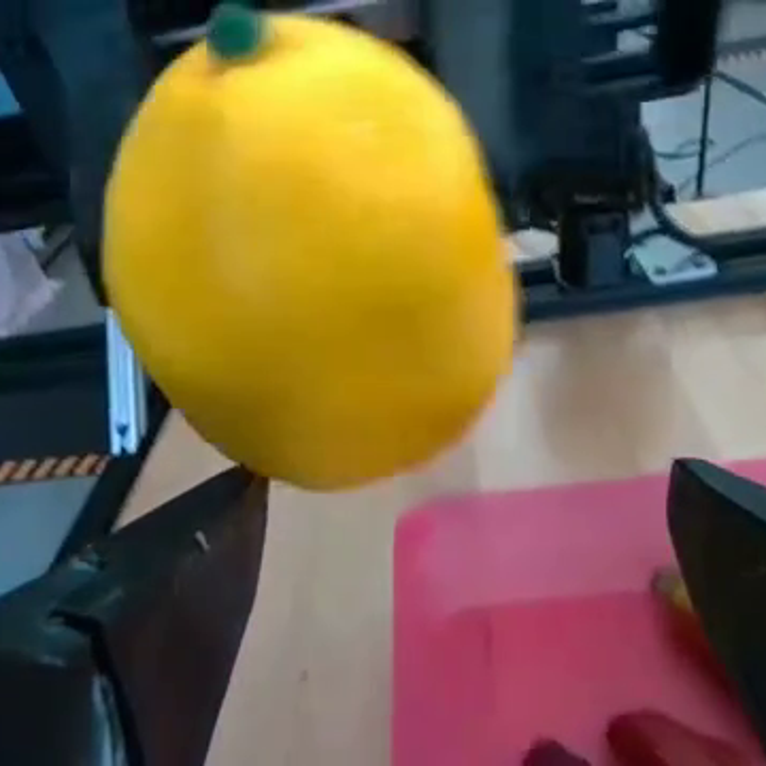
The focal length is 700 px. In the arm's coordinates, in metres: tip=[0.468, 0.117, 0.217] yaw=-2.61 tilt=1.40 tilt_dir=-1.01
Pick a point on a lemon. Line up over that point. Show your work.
Lemon: at (311, 250)
Going straight down, the gripper lands at: (457, 503)
Gap right in the picture ≈ -0.010 m
Gap up in the picture ≈ -0.011 m (as if seen from straight overhead; perspective puts the point's pixel above the landing spot)
Picture right, in the arm's axes = (cos(yaw), sin(yaw)) = (cos(-2.61), sin(-2.61)) = (-0.862, -0.507)
Picture up, in the arm's axes = (-sin(yaw), cos(yaw)) = (0.507, -0.862)
Move = gap right · picture right + gap up · picture up = -0.010 · (-0.862, -0.507) + (-0.011) · (0.507, -0.862) = (0.003, 0.015) m
Target = tip + move = (0.468, 0.117) + (0.003, 0.015) = (0.471, 0.132) m
Distance to move = √(0.003² + 0.015²) = 0.015 m
Lined up to begin with (within 0.02 m)? 0.015 < 0.02, so yes
